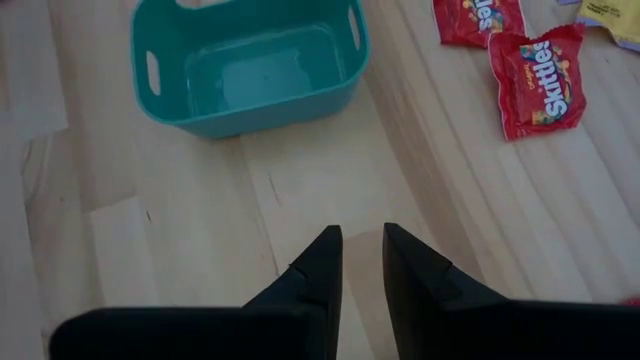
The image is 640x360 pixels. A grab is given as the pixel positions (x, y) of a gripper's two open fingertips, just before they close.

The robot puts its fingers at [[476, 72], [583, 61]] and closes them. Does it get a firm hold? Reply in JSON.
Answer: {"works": true}

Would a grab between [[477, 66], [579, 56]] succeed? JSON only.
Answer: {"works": true}

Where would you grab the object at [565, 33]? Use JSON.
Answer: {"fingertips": [[480, 91], [585, 83]]}

